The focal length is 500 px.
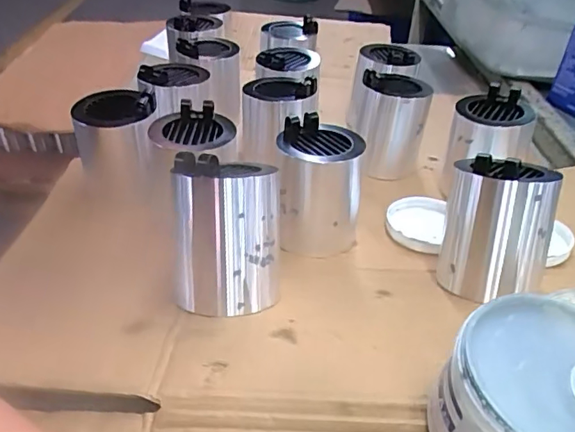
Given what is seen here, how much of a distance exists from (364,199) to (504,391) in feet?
1.257

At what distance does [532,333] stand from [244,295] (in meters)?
0.209

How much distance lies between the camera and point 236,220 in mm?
378

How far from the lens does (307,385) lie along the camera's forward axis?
1.044 ft

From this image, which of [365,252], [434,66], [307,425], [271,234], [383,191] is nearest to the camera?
[307,425]

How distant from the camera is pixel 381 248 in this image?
53.8 centimetres

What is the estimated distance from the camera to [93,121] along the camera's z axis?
513mm

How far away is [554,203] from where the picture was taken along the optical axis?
41.2cm

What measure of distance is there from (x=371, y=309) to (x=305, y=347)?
3.39 inches

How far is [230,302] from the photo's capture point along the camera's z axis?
0.393 meters

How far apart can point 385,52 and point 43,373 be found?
1.926ft

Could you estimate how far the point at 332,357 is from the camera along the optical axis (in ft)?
1.129

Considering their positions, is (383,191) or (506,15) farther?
(506,15)

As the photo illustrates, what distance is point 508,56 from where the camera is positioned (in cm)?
85.9

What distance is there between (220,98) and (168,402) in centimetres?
45.7

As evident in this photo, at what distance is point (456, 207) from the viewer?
448mm

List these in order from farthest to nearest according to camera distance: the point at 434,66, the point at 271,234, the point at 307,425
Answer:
the point at 434,66 → the point at 271,234 → the point at 307,425

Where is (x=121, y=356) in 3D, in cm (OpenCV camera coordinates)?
(-11.1, 9.3, 33.6)

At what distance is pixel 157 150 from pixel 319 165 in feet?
0.672

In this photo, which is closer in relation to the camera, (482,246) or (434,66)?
(482,246)

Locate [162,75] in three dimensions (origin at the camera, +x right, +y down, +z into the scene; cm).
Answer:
(-14.6, -16.4, 59.1)

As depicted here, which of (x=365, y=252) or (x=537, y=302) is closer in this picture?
(x=537, y=302)

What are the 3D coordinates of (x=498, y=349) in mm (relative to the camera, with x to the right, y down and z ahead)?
(104, 66, 249)
